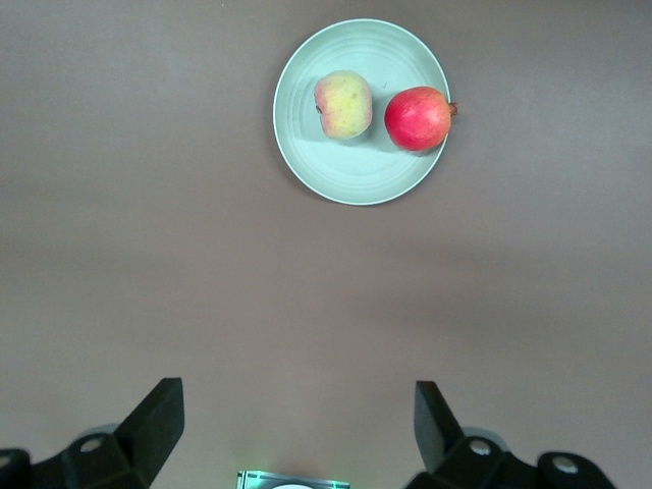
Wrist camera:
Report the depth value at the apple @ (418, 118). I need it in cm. Roughly 45.3 centimetres from the viewpoint.
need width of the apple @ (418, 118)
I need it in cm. About 7.9 centimetres across.
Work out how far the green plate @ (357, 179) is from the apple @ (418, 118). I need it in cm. I'd say 12.0 centimetres.
